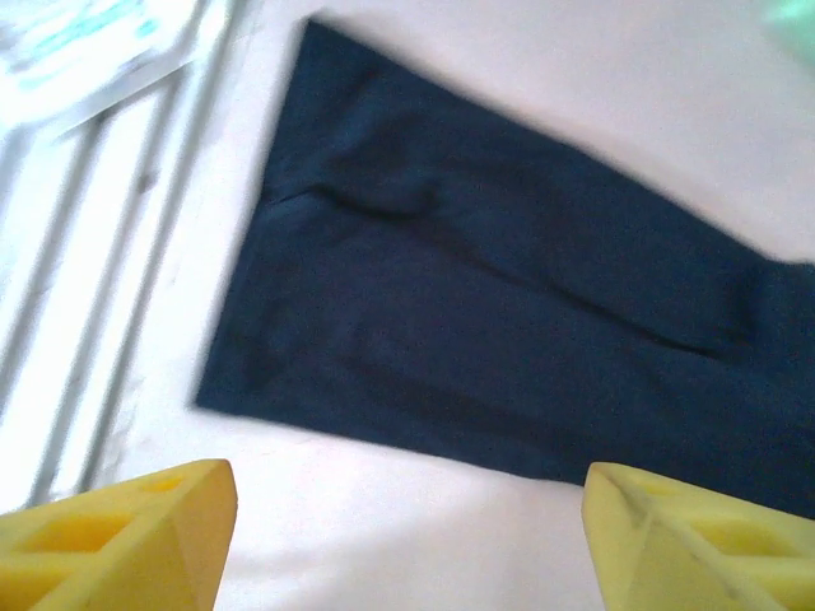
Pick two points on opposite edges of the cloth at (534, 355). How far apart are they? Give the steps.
Actual size ≈ 25.2 cm
Edge pixels: (501, 469), (593, 159)
Size in pixels = √((593 - 501)² + (469 - 159)²) = 323 px
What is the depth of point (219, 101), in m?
0.296
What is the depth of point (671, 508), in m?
0.072
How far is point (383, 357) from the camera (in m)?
0.313
